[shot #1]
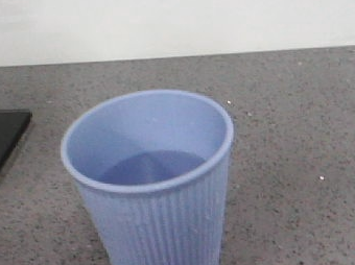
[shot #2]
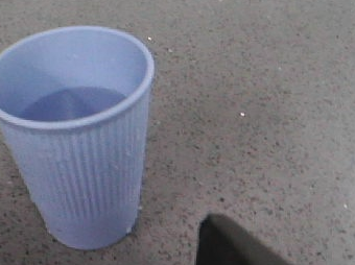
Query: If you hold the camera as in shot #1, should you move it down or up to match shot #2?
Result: down
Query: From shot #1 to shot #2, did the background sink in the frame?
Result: no
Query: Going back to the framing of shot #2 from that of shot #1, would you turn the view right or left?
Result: right
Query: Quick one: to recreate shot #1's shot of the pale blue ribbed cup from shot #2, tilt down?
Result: no
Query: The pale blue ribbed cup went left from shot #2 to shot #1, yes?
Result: no
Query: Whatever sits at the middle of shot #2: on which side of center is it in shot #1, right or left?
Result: right
